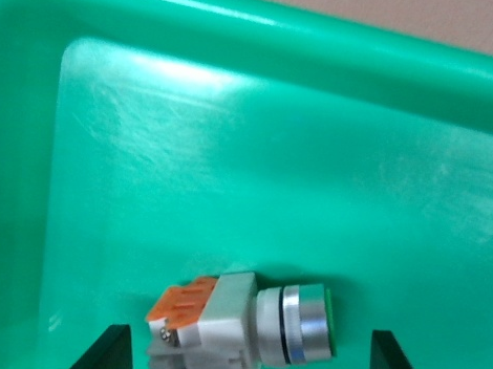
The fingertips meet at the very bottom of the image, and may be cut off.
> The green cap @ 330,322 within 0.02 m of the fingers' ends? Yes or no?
No.
